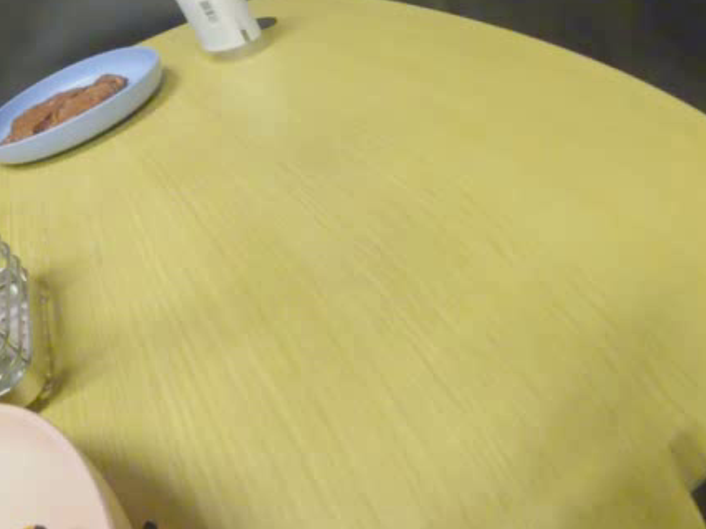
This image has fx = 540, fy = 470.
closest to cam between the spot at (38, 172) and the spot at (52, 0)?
the spot at (38, 172)

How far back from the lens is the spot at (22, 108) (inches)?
about 18.9 in

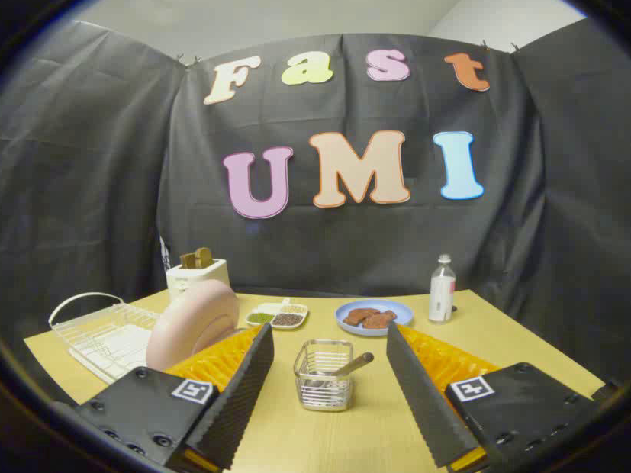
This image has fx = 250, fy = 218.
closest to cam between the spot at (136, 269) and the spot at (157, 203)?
the spot at (136, 269)

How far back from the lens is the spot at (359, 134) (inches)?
about 34.6 in

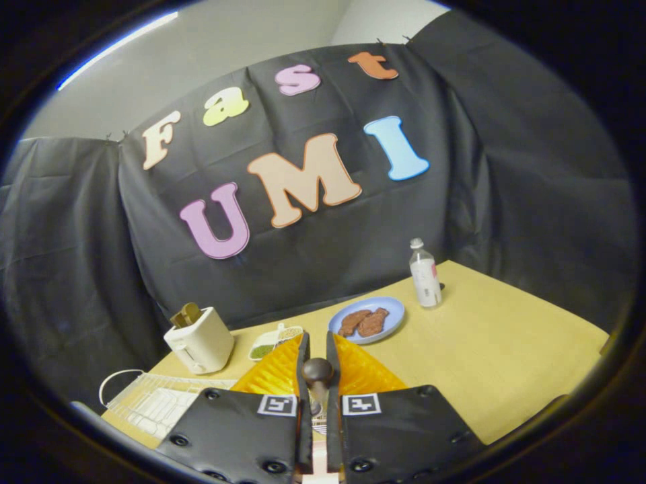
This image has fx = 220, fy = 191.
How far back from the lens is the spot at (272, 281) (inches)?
about 34.3 in

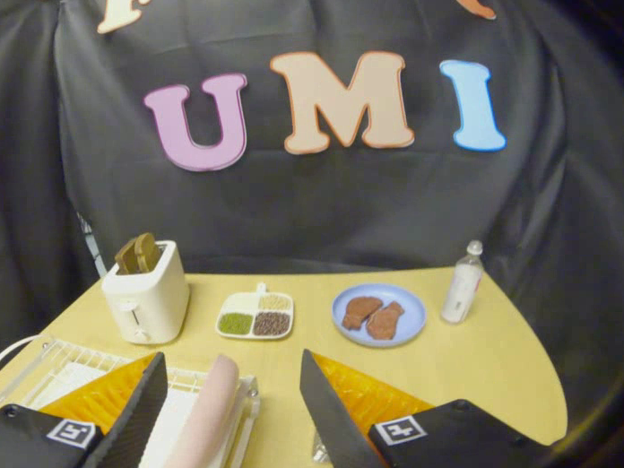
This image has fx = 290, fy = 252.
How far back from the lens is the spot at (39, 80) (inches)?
about 19.4 in

